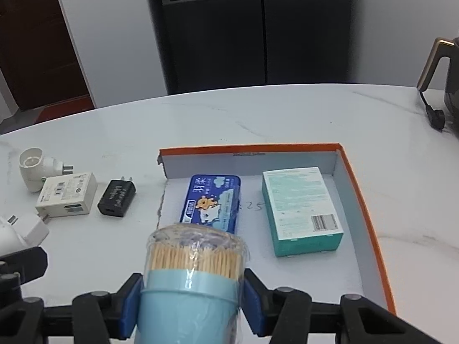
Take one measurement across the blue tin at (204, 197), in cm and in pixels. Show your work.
Actual size: about 6.0 cm
Opposite edges: (186, 194), (238, 205)
Size in pixels = sqrt((238 - 186)^2 + (205 - 194)^2) = 53 px
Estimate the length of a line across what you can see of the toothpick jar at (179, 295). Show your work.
Actual size: about 3.9 cm
Opposite edges: (141, 290), (240, 303)
Size in pixels = sqrt((240 - 141)^2 + (303 - 290)^2) = 100 px
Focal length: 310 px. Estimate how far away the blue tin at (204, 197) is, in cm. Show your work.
Depth = focal length * actual size / size in pixels = 310 * 6.0 / 53 = 35.1 cm
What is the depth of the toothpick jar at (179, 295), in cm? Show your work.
Depth = focal length * actual size / size in pixels = 310 * 3.9 / 100 = 12.1 cm
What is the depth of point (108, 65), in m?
1.215
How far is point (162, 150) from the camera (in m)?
0.385
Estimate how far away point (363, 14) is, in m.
1.001
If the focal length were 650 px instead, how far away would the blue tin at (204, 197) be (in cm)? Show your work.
Depth = focal length * actual size / size in pixels = 650 * 6.0 / 53 = 73.6 cm
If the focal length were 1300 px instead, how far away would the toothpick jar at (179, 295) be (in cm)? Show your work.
Depth = focal length * actual size / size in pixels = 1300 * 3.9 / 100 = 50.7 cm
